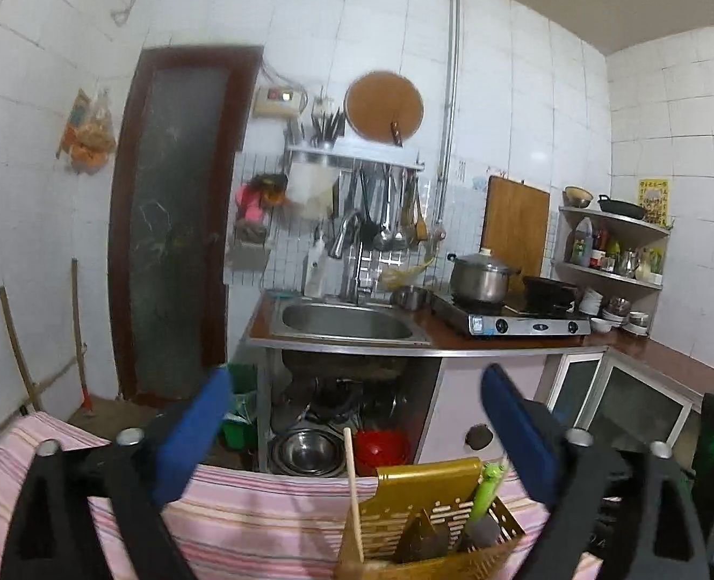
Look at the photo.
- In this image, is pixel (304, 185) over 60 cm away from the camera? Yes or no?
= Yes
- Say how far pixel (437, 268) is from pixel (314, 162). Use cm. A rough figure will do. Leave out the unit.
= 75
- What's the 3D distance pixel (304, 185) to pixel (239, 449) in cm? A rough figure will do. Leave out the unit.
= 118
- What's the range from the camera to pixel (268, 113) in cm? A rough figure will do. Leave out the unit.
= 126
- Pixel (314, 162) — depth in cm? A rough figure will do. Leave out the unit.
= 129
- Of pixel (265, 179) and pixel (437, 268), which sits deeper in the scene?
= pixel (437, 268)
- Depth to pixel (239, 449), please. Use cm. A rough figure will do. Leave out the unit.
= 131
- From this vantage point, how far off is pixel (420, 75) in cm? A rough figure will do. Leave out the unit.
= 135
